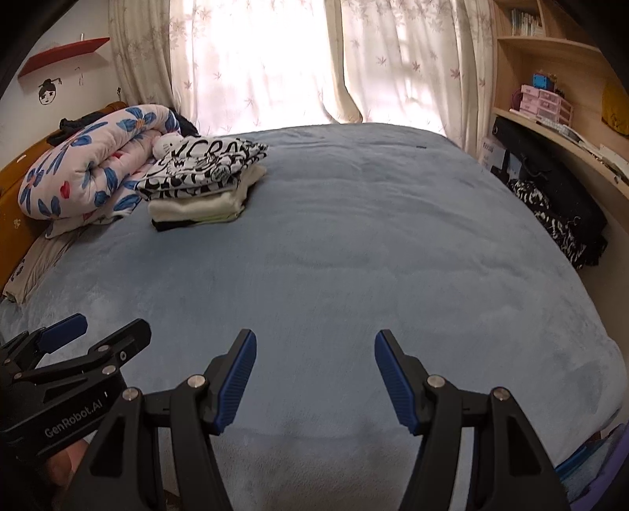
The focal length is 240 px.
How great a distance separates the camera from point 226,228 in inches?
19.67

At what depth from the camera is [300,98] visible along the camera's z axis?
3.448ft

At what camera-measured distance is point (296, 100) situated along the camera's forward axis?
1057mm

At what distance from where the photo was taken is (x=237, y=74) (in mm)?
926

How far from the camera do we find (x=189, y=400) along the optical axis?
0.222ft

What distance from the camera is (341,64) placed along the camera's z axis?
2.834 ft

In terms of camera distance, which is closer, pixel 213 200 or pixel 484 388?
pixel 484 388

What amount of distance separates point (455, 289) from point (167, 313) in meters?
0.468

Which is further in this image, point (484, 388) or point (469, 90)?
point (469, 90)

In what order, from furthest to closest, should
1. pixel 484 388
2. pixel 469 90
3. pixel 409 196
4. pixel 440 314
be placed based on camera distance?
pixel 469 90
pixel 409 196
pixel 440 314
pixel 484 388

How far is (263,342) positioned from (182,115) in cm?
145.4

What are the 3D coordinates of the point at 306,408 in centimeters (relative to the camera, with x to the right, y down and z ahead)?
(-0.9, 15.3, 23.6)

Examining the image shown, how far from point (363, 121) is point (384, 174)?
0.721 m

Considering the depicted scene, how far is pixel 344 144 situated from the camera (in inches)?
33.09

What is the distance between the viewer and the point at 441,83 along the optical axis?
86.3 cm

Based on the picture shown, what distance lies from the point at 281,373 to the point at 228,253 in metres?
0.261

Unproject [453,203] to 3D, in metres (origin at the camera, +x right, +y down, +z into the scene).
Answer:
(0.350, -0.170, 0.522)
